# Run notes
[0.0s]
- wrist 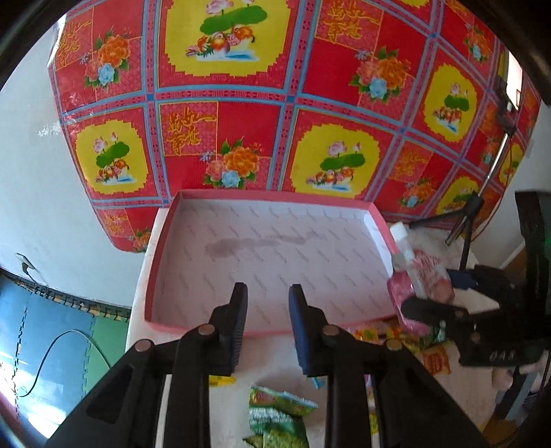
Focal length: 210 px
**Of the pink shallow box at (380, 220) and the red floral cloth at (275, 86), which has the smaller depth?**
In this photo, of the pink shallow box at (380, 220) and the red floral cloth at (275, 86), the one closer to the camera is the red floral cloth.

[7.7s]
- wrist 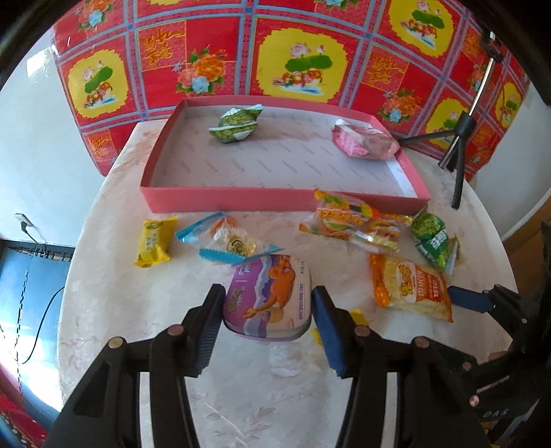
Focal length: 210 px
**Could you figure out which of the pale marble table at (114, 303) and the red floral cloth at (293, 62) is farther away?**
Comparing the pale marble table at (114, 303) with the red floral cloth at (293, 62), the object at greater depth is the red floral cloth.

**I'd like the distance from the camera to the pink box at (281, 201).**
The camera is separated from the pink box at (281, 201) by 16.4 cm.

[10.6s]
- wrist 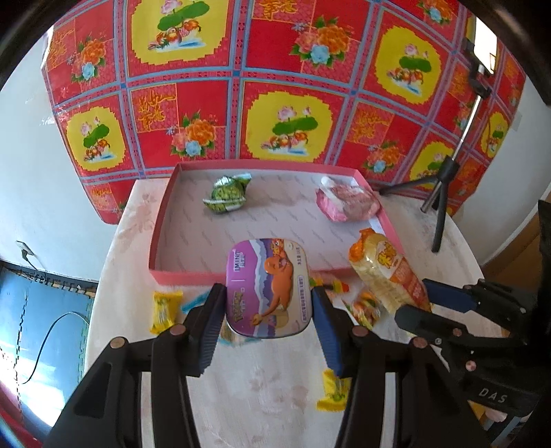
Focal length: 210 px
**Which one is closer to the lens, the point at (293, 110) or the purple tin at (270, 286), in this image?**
Looking at the point at (293, 110) and the purple tin at (270, 286), the camera sits closer to the purple tin at (270, 286).

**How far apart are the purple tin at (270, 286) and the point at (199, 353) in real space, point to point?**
Taking depth into account, the purple tin at (270, 286) and the point at (199, 353) are 5.5 cm apart.

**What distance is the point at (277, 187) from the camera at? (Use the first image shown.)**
The camera sees the point at (277, 187) at a depth of 26.9 cm.

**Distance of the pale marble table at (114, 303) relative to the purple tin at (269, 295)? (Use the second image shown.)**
Measured in 3D, the distance from the purple tin at (269, 295) to the pale marble table at (114, 303) is 11.5 cm.

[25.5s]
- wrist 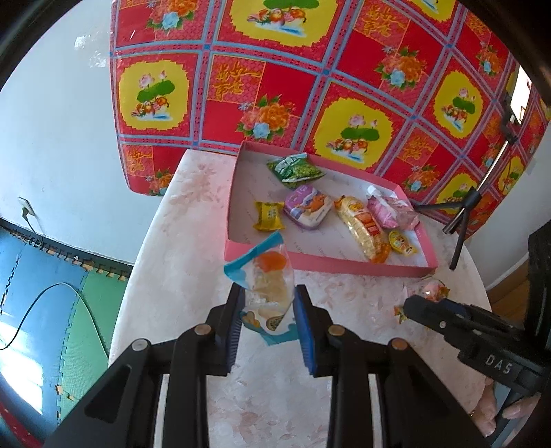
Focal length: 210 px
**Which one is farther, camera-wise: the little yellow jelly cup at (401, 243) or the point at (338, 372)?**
Comparing the point at (338, 372) and the little yellow jelly cup at (401, 243), the more distant object is the little yellow jelly cup at (401, 243).

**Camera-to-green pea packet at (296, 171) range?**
Relative to the camera, the green pea packet at (296, 171) sits at a depth of 25.8 cm.

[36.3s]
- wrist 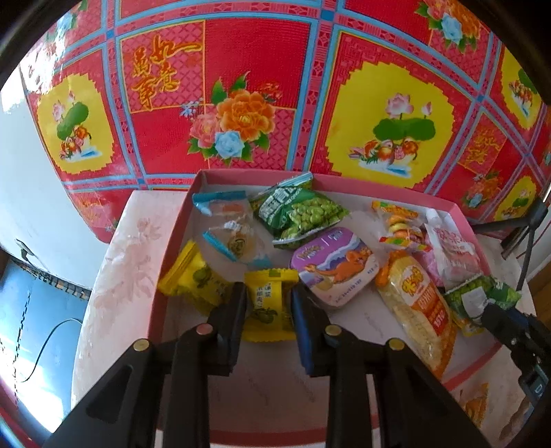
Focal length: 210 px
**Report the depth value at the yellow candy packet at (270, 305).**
Measured from the camera, the yellow candy packet at (270, 305) is 11.0 cm away.

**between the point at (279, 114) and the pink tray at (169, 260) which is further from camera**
Of the point at (279, 114) and the pink tray at (169, 260), the more remote from the camera is the point at (279, 114).

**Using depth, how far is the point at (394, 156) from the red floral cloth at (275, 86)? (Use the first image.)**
In the real scene, the point at (394, 156) and the red floral cloth at (275, 86) are separated by 18.0 cm, point to point.

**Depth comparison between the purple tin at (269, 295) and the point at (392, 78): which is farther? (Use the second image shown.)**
When the purple tin at (269, 295) and the point at (392, 78) are compared by camera distance, the farther is the point at (392, 78).

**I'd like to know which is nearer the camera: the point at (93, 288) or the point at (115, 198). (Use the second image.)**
Of the two, the point at (93, 288) and the point at (115, 198), the one nearest the camera is the point at (93, 288).

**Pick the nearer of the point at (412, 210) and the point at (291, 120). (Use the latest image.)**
Of the two, the point at (412, 210) and the point at (291, 120), the one nearest the camera is the point at (291, 120).

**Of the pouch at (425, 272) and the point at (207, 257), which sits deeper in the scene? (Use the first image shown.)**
In terms of distance to the camera, between the pouch at (425, 272) and the point at (207, 257) the larger belongs to the point at (207, 257).

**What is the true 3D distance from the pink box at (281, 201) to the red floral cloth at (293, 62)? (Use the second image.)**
Measured point to point, the pink box at (281, 201) and the red floral cloth at (293, 62) are 19.4 cm apart.

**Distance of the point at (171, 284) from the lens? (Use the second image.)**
The point at (171, 284) sits 13.5 cm from the camera.

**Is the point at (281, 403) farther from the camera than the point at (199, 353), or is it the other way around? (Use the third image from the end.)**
Of the point at (281, 403) and the point at (199, 353), the one with the larger depth is the point at (281, 403).

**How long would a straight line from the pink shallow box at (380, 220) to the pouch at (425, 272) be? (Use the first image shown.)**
The real-world distance between the pink shallow box at (380, 220) and the pouch at (425, 272) is approximately 14.2 cm.

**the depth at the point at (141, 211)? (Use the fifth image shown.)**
Measured from the camera, the point at (141, 211) is 16.4 cm away.

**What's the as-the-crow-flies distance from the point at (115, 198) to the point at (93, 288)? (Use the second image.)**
Measured point to point, the point at (115, 198) and the point at (93, 288) are 9.0 cm apart.

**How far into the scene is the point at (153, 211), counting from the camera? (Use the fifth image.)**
The distance between the lens and the point at (153, 211) is 16.5 cm.

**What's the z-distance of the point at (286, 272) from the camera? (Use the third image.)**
Looking through the camera, the point at (286, 272) is about 11.8 cm away.

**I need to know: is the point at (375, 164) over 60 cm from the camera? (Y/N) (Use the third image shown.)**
N

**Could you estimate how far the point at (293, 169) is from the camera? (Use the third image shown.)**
The point at (293, 169) sits 30.5 cm from the camera.

